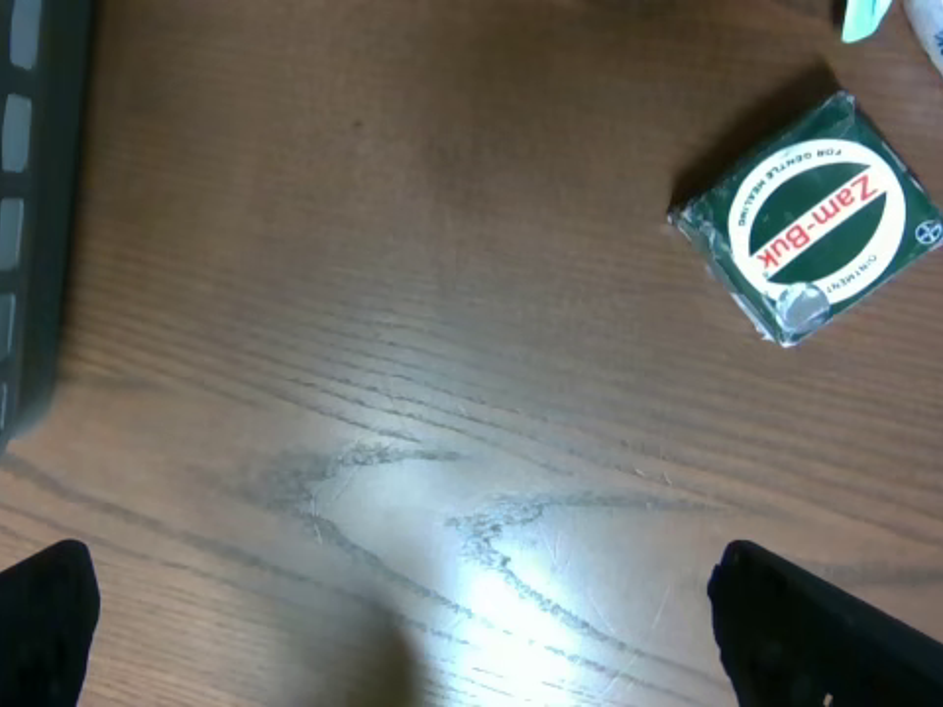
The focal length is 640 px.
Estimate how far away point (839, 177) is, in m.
0.21
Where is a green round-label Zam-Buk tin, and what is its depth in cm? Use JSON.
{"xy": [818, 218], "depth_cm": 21.4}
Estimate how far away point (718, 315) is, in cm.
24.8
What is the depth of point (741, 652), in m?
0.09
